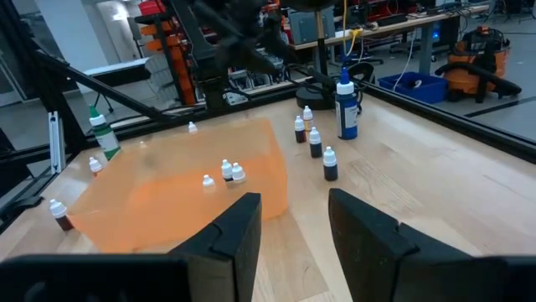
Operator: Quick sanity check: is the white cap located at [330, 159] closer than 10 centimeters to the end effector tips? Return JSON.
Robot: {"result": false}
Operator: How far does the camera sit from the taller blue-and-white bottle in cm? Return JSON.
Robot: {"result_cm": 43.3}
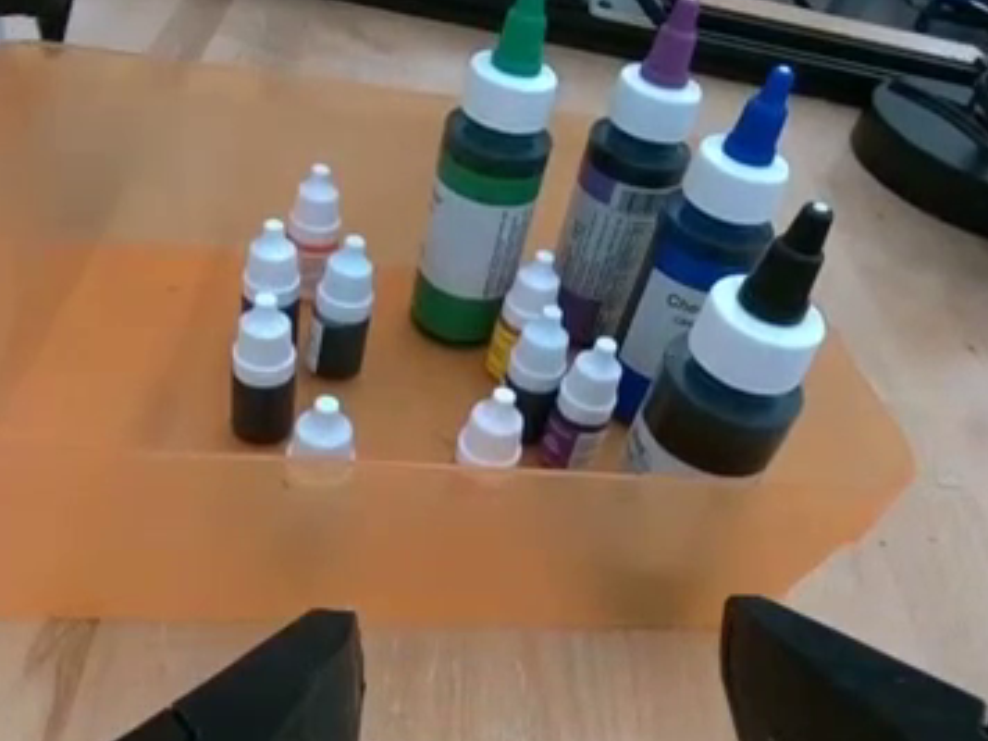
Operator: Quick sanity check: is the orange translucent bin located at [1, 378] closer than 9.3 centimeters to the end effector tips? Return JSON.
Robot: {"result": false}
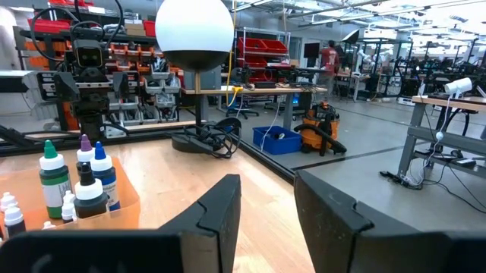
Operator: Quick sanity check: is the orange translucent bin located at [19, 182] closer than 58 centimeters to the end effector tips? Return JSON.
Robot: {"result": true}
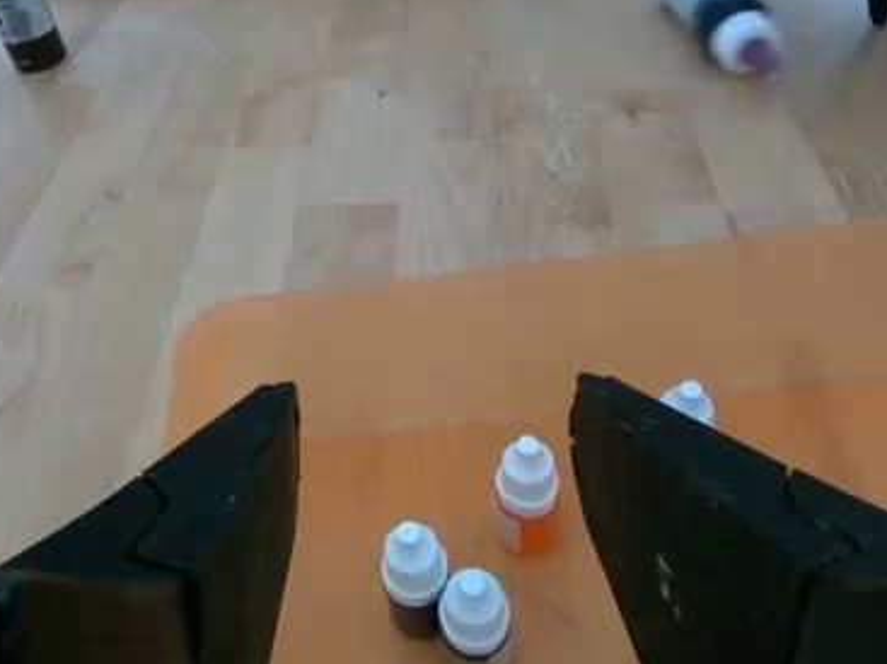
Operator: Quick sanity check: is the cap located at [477, 612] closer than 5 centimeters to the end effector tips? Return JSON.
Robot: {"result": false}
